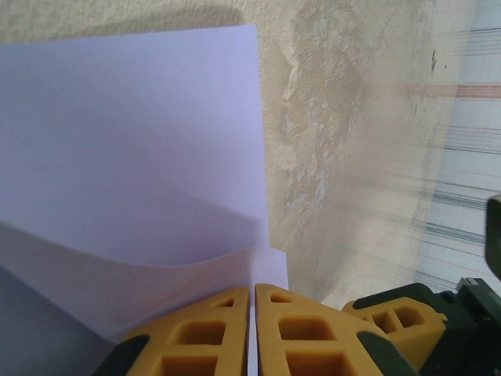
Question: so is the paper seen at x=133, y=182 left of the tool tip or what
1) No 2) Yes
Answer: 2) Yes

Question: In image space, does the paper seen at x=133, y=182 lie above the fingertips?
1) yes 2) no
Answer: 1) yes

